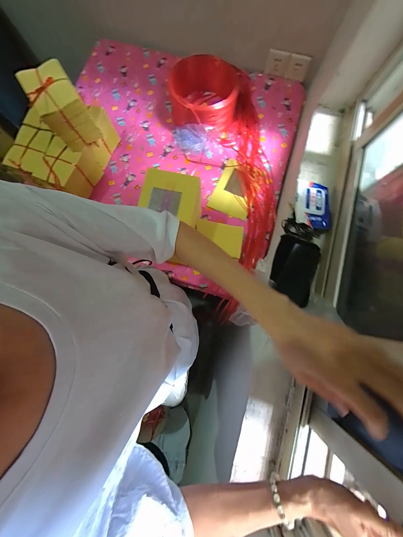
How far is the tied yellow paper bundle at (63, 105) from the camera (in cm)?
61.1
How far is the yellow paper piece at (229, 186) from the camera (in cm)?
76.4
